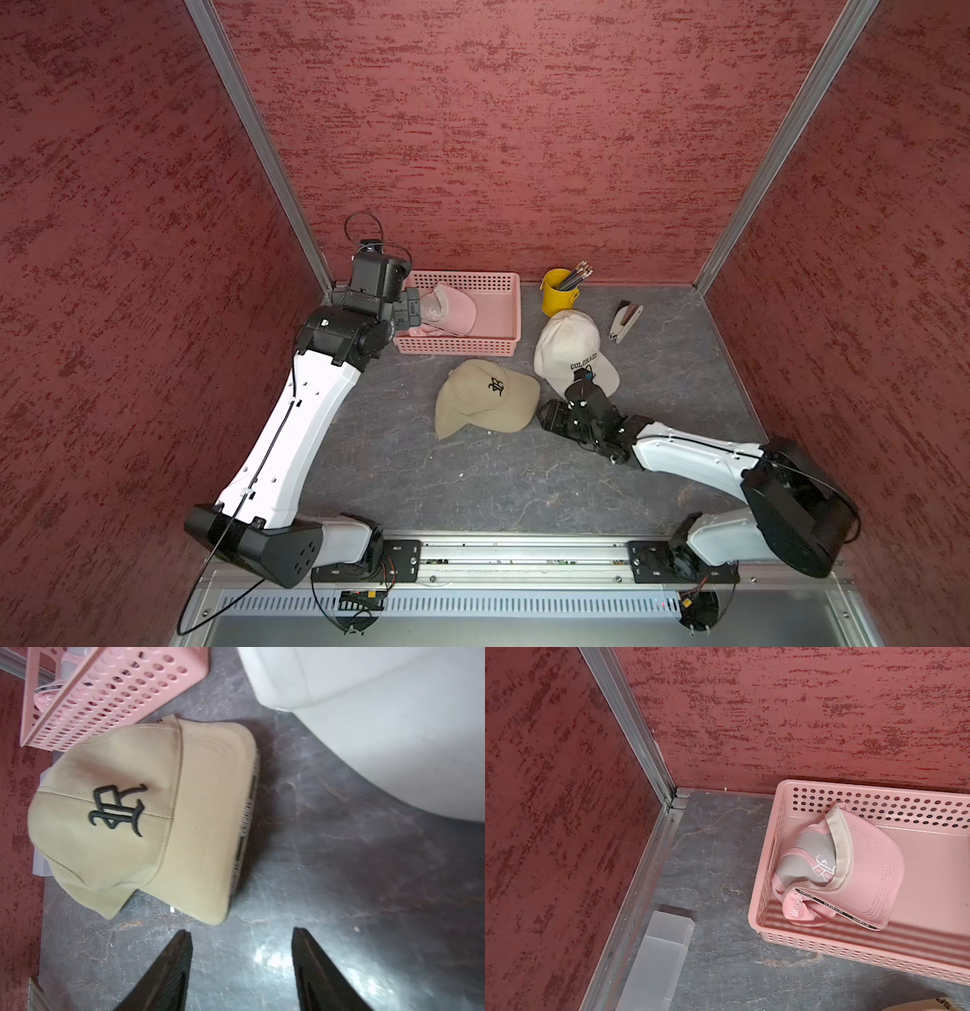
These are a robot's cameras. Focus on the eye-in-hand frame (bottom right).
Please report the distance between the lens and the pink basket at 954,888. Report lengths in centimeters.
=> 44.8 centimeters
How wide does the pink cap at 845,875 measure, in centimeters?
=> 18.5 centimeters
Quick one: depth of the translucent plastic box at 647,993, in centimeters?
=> 41.2 centimeters
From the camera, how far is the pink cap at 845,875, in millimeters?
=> 461 millimeters
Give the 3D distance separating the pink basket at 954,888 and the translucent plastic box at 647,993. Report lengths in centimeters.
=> 49.1 centimeters
